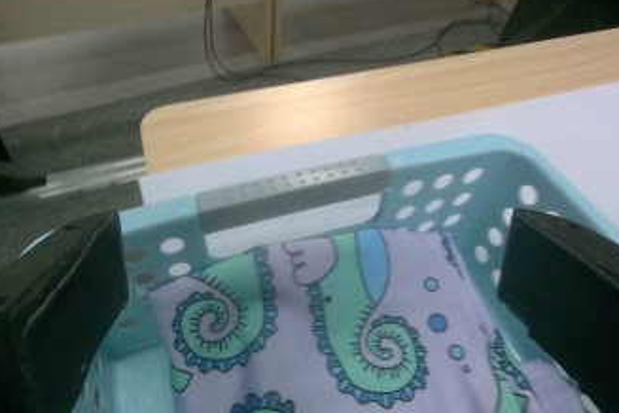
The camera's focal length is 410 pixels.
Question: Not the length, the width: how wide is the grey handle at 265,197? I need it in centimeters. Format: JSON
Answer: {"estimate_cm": 1.6}

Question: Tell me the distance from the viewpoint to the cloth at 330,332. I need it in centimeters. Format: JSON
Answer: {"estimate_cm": 17.4}

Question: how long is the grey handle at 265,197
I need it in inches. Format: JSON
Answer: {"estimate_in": 3.1}

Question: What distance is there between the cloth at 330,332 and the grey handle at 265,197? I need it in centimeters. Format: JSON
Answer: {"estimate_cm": 6.5}

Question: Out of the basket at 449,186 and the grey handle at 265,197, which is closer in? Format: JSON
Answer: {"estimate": "grey handle"}

